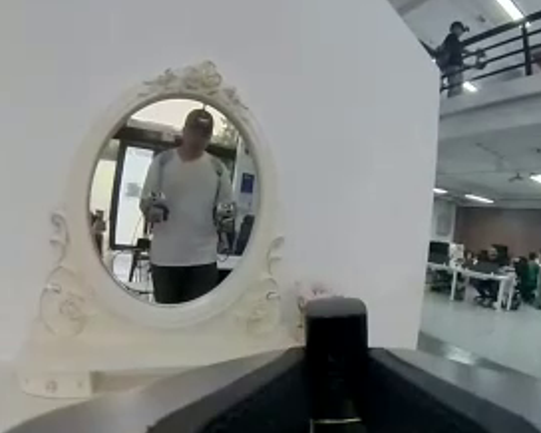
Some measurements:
When the point at [364, 2] and the black lipstick tube @ [337, 390] are compared by distance to the camera, the closer is the black lipstick tube @ [337, 390].
When the point at [323, 169] and the point at [512, 126] are compared by distance to the camera, the closer is the point at [323, 169].
From where the picture was taken, the point at [130, 346] is about 75.7 cm away.
distance from the black lipstick tube @ [337, 390] to the point at [130, 346] is roughly 81.5 cm
From where the picture was taken, the point at [263, 104] is about 86.7 cm away.
The z-distance from the camera to the point at [261, 88] is 86.2 cm.
